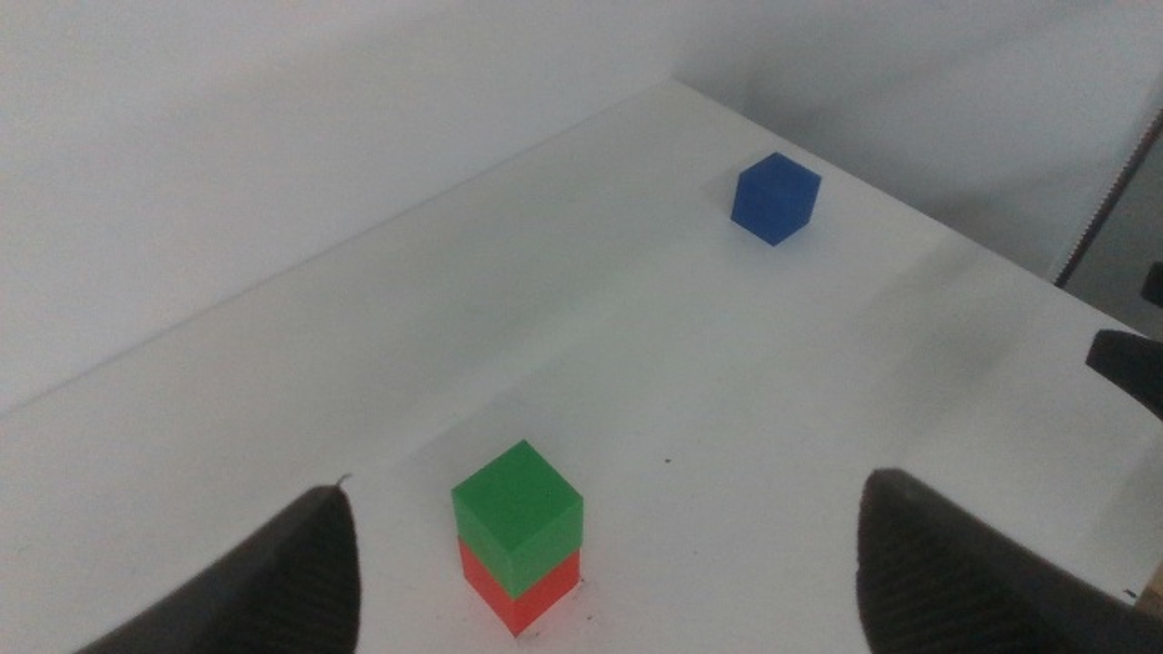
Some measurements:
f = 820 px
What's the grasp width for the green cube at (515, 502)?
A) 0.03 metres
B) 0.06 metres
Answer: B)
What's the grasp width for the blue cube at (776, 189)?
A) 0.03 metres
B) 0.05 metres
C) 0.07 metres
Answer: C)
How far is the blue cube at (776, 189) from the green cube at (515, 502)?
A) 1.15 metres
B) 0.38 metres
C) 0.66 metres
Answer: B)
